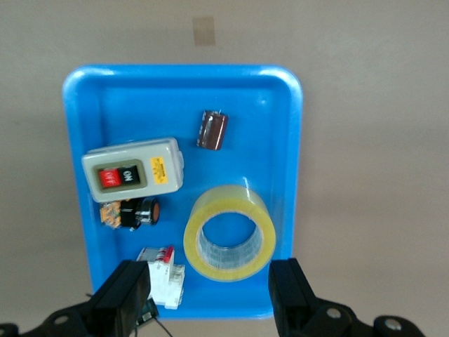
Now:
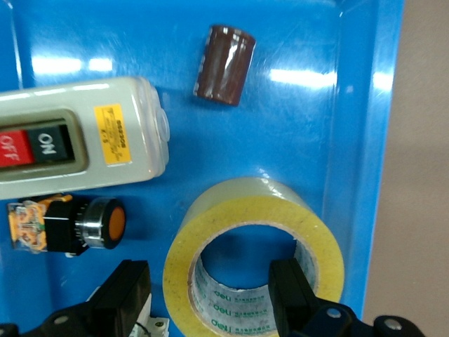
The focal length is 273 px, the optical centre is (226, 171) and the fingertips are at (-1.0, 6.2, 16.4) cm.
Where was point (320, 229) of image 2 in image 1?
[262, 214]
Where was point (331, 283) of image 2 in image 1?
[269, 241]
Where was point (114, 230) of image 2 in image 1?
[155, 215]
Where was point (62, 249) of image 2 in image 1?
[128, 226]
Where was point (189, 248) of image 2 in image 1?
[196, 223]
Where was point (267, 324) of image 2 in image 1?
[238, 264]
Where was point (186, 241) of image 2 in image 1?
[195, 220]
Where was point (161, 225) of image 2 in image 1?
[179, 212]
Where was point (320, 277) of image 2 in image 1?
[263, 239]
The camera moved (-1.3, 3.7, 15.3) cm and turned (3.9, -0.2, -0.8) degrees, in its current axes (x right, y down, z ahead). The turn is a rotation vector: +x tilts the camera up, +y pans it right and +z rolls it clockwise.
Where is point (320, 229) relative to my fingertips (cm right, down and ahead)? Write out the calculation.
Same point in image 1: (262, 214)
Lens distortion: small
Without the rotation = (262, 214) rotated by (-3.9, 0.2, 0.8) degrees = (263, 234)
Parallax in x = 263 - 320 = -57 px
Pixels from centre = 263 - 226 = 37 px
Depth = (focal length * move right - pixels from centre * move ahead) / parallax = (273 * (-1.3) - 37 * 15.3) / (-57) = (-354.9 - 566.1) / (-57) = -921 / (-57) = 16.2 cm
Right of the camera = (x - centre x) * depth / focal length = (320 - 226) * 16.2 / 273 = 5.6 cm
Down from the camera = (y - centre y) * depth / focal length = (229 - 171) * 16.2 / 273 = 3.4 cm
From the fingertips = (right, down, depth) - fingertips = (5.6, 3.4, 16.2) - (-1.0, 6.2, 16.4) = (6.6, -2.8, -0.2) cm
Between the fingers? no
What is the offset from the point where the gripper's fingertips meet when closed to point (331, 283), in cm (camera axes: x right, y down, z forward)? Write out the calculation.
Same point in image 1: (269, 241)
Lens distortion: small
Without the rotation = (269, 241) rotated by (-3.9, 0.2, 0.8) degrees = (270, 262)
Parallax in x = 270 - 331 = -61 px
Pixels from centre = 270 - 226 = 44 px
Depth = (focal length * move right - pixels from centre * move ahead) / parallax = (273 * (-1.3) - 44 * 15.3) / (-61) = (-354.9 - 673.2) / (-61) = -1028.1 / (-61) = 16.9 cm
Right of the camera = (x - centre x) * depth / focal length = (331 - 226) * 16.9 / 273 = 6.5 cm
Down from the camera = (y - centre y) * depth / focal length = (283 - 171) * 16.9 / 273 = 6.9 cm
From the fingertips = (right, down, depth) - fingertips = (6.5, 6.9, 16.9) - (-1.0, 6.2, 16.4) = (7.5, 0.7, 0.5) cm
Between the fingers? no
